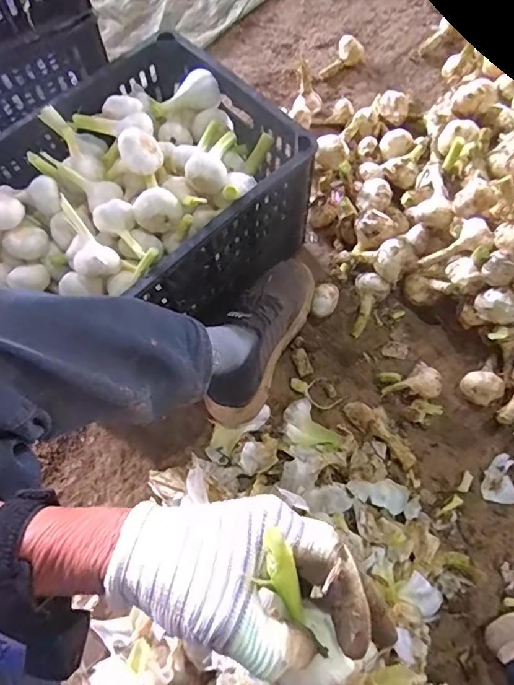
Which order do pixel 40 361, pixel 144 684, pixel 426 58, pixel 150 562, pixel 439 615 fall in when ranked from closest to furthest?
pixel 150 562
pixel 40 361
pixel 144 684
pixel 439 615
pixel 426 58

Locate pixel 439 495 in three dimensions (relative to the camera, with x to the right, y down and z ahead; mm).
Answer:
(252, 210, 626)

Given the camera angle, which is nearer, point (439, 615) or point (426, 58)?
point (439, 615)

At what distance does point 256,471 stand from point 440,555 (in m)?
0.26

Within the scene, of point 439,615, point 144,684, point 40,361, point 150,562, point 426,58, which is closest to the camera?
point 150,562

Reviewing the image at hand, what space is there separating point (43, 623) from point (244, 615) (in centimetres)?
12.8

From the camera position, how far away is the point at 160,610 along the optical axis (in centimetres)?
22.3

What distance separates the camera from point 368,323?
711mm

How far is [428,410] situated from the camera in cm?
65.3

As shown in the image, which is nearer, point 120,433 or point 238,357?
point 238,357

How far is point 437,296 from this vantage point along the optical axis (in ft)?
2.24

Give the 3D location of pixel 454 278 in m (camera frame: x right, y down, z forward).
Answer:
(0.278, -0.090, 0.641)

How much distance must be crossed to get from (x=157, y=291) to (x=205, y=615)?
38.3cm

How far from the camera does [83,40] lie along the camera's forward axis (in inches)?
25.58

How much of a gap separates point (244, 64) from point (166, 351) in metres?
0.73

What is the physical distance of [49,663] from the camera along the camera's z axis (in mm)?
265

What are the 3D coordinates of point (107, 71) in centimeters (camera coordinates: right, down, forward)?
(-19.9, -36.0, 60.4)

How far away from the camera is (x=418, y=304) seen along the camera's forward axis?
27.52 inches

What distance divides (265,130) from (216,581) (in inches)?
21.88

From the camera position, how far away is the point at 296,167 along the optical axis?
550mm

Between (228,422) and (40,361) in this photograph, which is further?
(228,422)

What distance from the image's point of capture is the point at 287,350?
694mm

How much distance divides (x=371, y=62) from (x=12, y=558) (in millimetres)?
985
